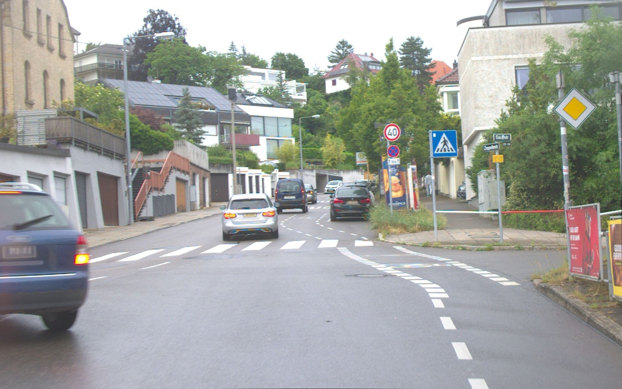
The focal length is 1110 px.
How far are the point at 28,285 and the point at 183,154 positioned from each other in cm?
5509

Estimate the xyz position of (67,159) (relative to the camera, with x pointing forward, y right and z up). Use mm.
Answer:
(41409, -9007, 1136)

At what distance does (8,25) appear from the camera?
170 ft

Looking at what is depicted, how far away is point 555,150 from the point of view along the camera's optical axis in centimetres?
3368

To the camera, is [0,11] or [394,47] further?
[394,47]

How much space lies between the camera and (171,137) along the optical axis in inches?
2728

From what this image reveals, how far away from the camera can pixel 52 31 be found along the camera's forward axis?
56.7 meters

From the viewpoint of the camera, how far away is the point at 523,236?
103 ft

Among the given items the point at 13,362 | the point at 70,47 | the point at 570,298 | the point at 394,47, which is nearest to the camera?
the point at 13,362

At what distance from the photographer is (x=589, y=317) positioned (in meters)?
12.4

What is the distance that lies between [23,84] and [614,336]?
44.4 m

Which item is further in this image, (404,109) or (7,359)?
(404,109)

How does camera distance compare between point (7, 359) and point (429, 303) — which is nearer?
point (7, 359)

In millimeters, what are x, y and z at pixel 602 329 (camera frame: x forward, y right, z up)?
(11490, 3035, -1430)

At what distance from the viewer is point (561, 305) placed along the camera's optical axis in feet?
45.6

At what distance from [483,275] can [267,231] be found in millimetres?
16679

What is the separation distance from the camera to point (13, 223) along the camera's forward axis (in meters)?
9.87

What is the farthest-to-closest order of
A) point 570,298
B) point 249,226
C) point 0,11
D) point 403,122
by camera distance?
point 0,11 → point 403,122 → point 249,226 → point 570,298

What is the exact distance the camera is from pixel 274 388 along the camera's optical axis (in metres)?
8.19

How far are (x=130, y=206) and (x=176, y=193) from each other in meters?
10.1

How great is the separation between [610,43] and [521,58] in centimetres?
1160

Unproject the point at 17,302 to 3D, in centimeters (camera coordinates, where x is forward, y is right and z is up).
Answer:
(940, -247, -94)

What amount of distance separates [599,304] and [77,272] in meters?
6.18
